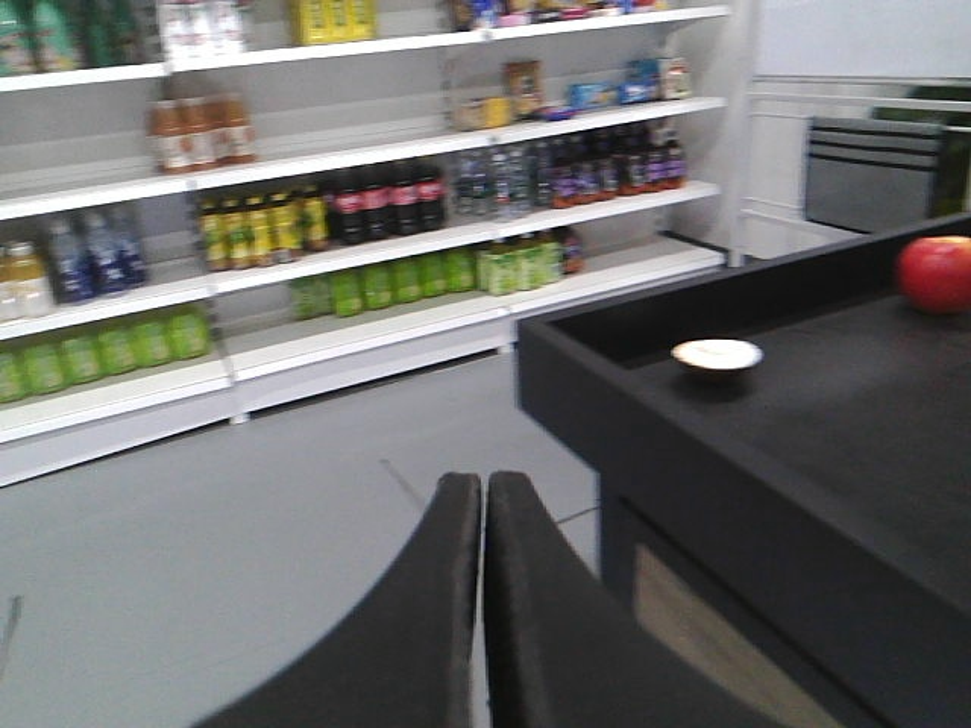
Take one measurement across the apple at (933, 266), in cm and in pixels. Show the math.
Actual size: about 8.5 cm
Edge pixels: (933, 237), (933, 313)
Size in pixels = 313 - 237 = 76 px
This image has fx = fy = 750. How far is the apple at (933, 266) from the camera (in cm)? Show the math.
Depth = focal length * actual size / size in pixels = 750 * 8.5 / 76 = 83.9 cm
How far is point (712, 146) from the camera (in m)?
2.93
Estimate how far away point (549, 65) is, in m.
2.82
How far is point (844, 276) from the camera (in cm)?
90.2
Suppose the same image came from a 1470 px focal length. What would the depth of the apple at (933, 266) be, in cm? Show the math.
Depth = focal length * actual size / size in pixels = 1470 * 8.5 / 76 = 164.4 cm
